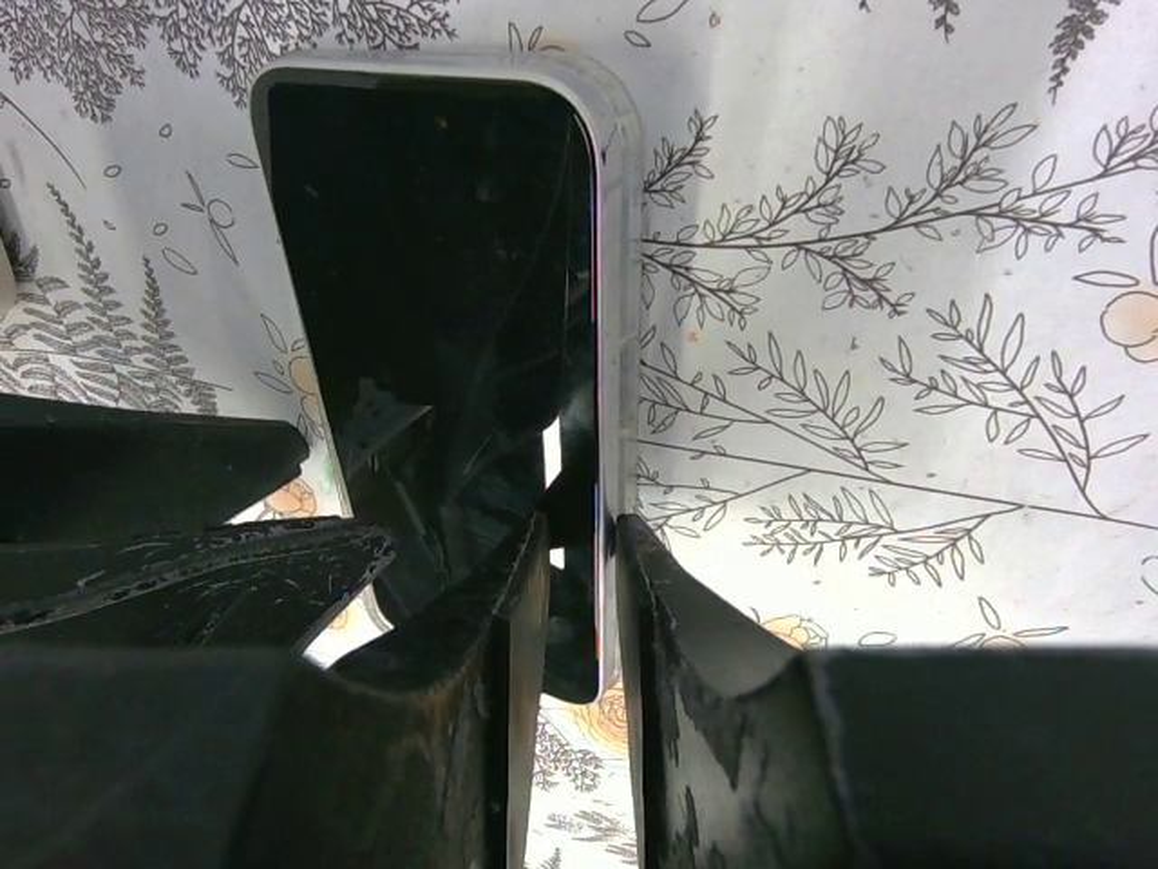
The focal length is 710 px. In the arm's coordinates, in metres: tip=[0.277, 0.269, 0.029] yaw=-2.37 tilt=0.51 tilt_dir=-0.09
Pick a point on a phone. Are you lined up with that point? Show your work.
Phone: pixel (456, 190)
Where the gripper would land: (577, 534)
Offset right in the picture ≈ -0.017 m
Offset up in the picture ≈ 0.069 m
Picture right, in the arm's axes = (cos(yaw), sin(yaw)) = (cos(-2.37), sin(-2.37)) = (-0.717, -0.697)
Picture up, in the arm's axes = (-sin(yaw), cos(yaw)) = (0.697, -0.717)
Move = offset right · picture right + offset up · picture up = -0.017 · (-0.717, -0.697) + 0.069 · (0.697, -0.717) = (0.060, -0.038) m
New position = tip + move = (0.277, 0.269) + (0.060, -0.038) = (0.337, 0.231) m
Distance to move = √(0.060² + (-0.038)²) = 0.071 m
Lined up (within 0.02 m)? 0.071 ≥ 0.02, so no
